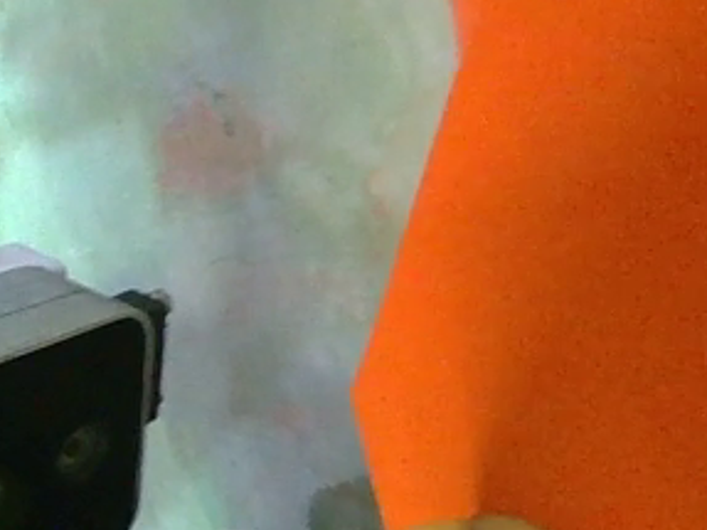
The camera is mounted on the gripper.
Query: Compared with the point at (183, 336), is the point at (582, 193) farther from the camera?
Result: nope
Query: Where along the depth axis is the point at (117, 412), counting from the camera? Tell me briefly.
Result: It's about 0.149 metres away.
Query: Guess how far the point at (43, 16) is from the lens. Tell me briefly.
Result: Roughly 0.272 metres from the viewpoint.
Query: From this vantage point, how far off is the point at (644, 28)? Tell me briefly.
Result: Estimated at 0.072 metres.
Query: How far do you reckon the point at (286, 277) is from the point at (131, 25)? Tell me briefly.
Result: Best guess: 0.074 metres.
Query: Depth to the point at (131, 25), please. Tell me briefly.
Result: The point at (131, 25) sits about 0.209 metres away.
